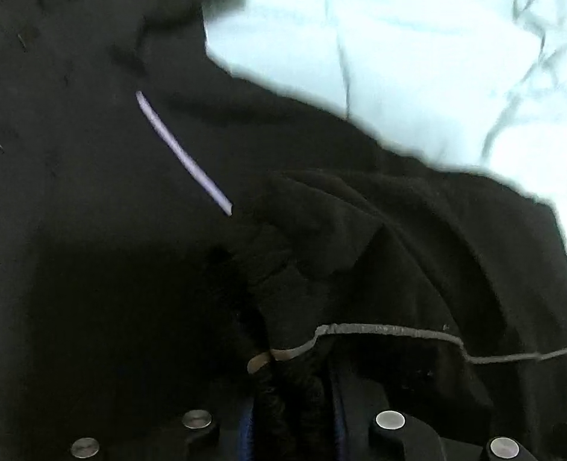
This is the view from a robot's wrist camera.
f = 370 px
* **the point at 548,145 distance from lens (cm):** 34.3
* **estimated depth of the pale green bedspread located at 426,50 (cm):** 34.7
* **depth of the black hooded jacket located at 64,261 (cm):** 14.7
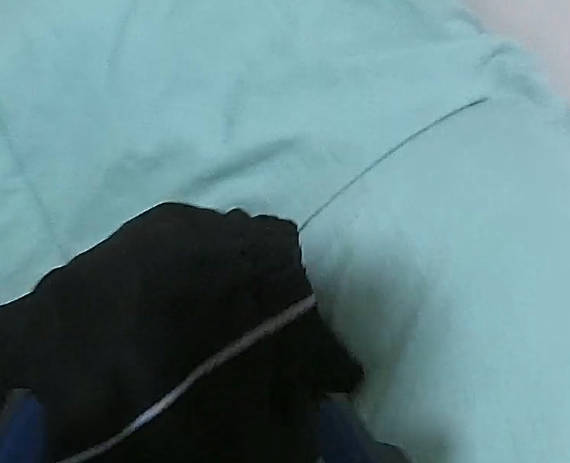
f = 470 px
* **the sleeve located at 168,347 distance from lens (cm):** 17.7
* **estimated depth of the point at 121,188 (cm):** 22.9
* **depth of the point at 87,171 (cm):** 24.0
